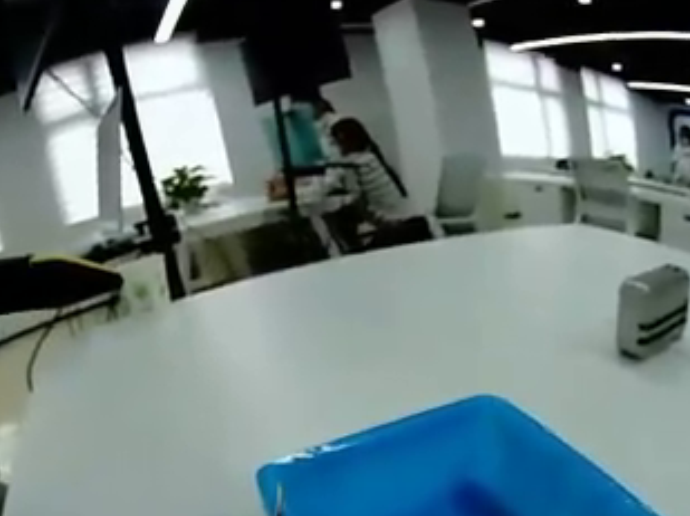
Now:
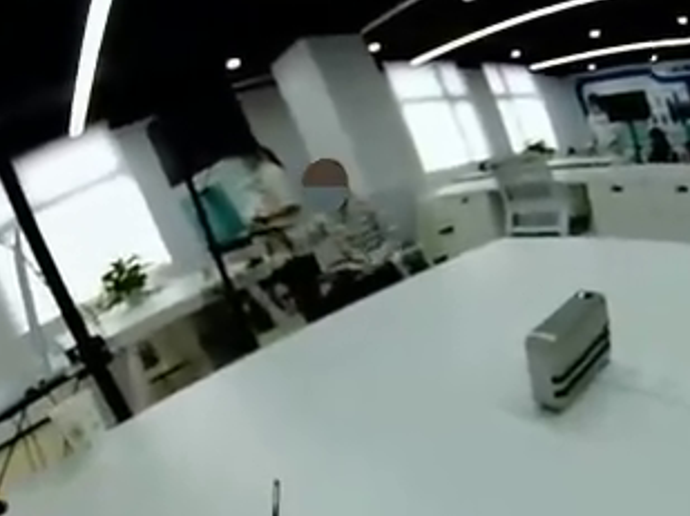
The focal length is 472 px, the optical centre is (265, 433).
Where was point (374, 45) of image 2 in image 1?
[478, 21]
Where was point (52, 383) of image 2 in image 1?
[118, 247]
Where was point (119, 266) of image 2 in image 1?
[182, 173]
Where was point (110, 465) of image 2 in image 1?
[171, 332]
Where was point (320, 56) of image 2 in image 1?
[423, 18]
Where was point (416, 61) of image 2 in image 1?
[516, 47]
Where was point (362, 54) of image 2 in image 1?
[465, 27]
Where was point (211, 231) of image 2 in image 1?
[288, 153]
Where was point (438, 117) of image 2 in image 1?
[527, 106]
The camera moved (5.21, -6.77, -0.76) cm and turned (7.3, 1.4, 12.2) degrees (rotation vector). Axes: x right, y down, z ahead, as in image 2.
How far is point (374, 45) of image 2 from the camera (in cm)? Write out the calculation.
Same point in image 1: (478, 21)
Lens distortion: too large to triangulate
Estimated depth ≈ 350.4 cm
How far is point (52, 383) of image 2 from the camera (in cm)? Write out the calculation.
Same point in image 1: (118, 247)
Lens distortion: too large to triangulate
Estimated depth ≈ 69.8 cm
